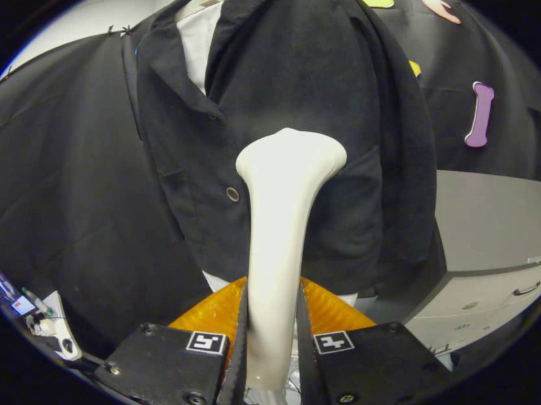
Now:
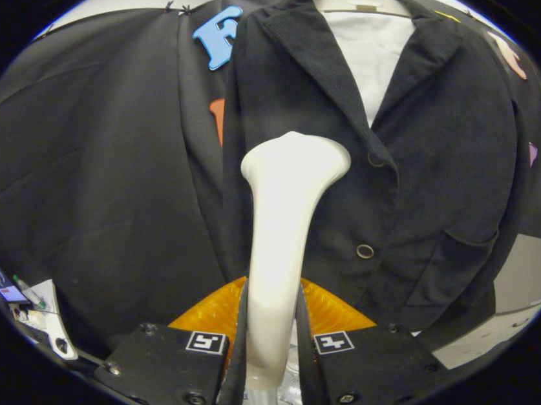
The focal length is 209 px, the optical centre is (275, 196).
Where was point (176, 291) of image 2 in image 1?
[167, 287]
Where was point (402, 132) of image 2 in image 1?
[224, 92]
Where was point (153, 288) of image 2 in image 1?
[145, 286]
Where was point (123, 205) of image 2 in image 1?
[103, 212]
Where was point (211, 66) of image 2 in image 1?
hidden
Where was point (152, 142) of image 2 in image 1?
[116, 153]
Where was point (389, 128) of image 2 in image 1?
[215, 92]
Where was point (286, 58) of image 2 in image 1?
[151, 70]
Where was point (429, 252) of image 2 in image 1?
hidden
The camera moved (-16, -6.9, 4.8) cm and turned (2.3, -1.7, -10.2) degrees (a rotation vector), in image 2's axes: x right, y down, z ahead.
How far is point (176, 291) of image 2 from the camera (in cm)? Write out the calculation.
Same point in image 1: (167, 287)
Lens distortion: too large to triangulate
Depth by eye: about 92.5 cm
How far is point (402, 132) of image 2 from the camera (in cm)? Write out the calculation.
Same point in image 1: (224, 92)
Lens distortion: too large to triangulate
Depth by eye: about 17.5 cm
